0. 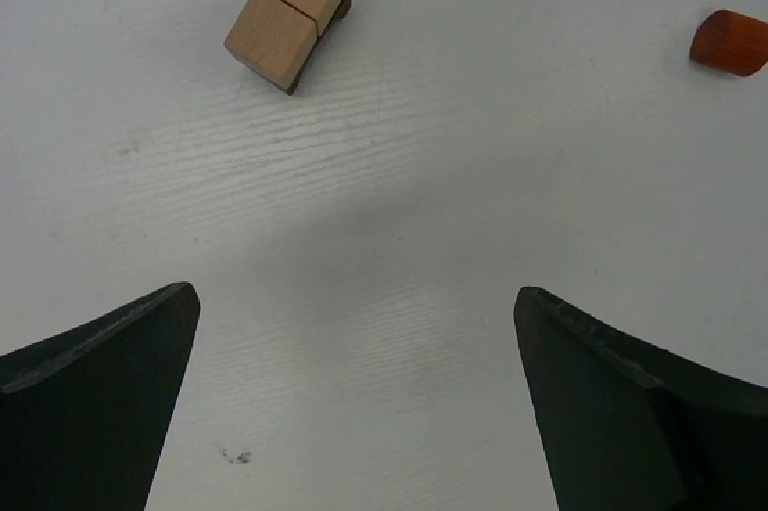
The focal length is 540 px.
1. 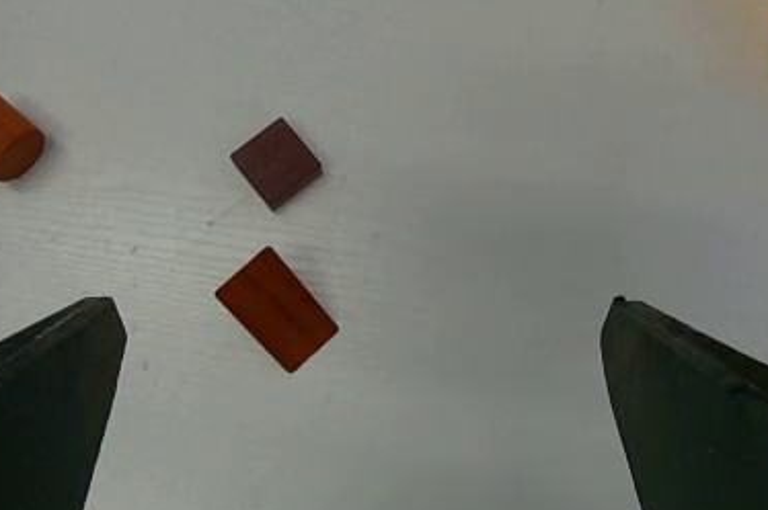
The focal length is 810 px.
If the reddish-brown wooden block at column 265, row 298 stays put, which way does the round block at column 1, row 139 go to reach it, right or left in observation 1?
right

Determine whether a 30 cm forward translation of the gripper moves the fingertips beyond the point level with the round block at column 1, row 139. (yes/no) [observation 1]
Yes

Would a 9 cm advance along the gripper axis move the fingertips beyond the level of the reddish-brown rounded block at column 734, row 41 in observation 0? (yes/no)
No

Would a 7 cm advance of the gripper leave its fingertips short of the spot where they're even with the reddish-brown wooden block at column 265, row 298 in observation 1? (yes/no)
Yes

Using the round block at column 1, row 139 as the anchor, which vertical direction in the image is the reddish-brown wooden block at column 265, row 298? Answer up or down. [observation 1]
down

